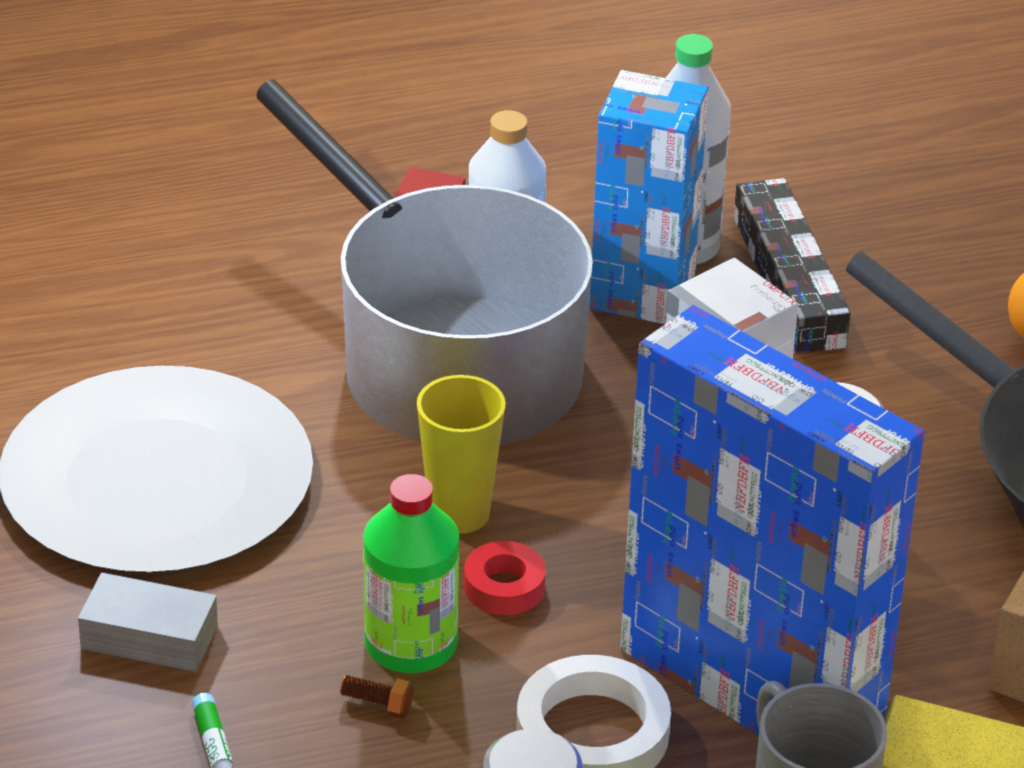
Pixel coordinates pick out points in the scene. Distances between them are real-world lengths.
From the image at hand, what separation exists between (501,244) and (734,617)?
0.509 metres

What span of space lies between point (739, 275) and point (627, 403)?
0.691 feet

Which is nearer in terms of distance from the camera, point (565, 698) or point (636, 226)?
point (565, 698)

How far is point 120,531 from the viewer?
8.104 ft

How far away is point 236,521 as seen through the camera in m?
2.474

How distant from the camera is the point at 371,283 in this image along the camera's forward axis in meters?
2.645

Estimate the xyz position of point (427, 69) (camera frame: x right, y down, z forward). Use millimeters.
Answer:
(-78, -290, 2972)

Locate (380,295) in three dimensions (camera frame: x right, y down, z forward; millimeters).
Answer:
(-109, -73, 2664)

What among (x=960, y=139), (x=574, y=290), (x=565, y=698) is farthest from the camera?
(x=960, y=139)

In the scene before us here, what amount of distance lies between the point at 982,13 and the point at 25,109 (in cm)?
90.8

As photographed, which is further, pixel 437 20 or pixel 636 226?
pixel 437 20

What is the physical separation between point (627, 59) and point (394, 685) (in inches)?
34.29

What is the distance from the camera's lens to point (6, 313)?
2680 millimetres

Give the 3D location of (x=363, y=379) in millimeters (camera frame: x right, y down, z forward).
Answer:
(-119, -4, 2570)

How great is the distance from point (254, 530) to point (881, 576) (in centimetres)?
52.3

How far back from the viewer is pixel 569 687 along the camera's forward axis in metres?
2.341

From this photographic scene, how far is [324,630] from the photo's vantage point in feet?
7.865

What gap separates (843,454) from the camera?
2116 millimetres

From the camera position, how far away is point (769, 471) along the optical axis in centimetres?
217.3

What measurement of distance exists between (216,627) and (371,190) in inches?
16.69

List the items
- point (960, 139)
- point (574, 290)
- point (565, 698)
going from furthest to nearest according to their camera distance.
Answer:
point (960, 139) → point (574, 290) → point (565, 698)

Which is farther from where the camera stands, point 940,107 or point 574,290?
point 940,107

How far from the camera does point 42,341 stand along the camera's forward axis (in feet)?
8.702
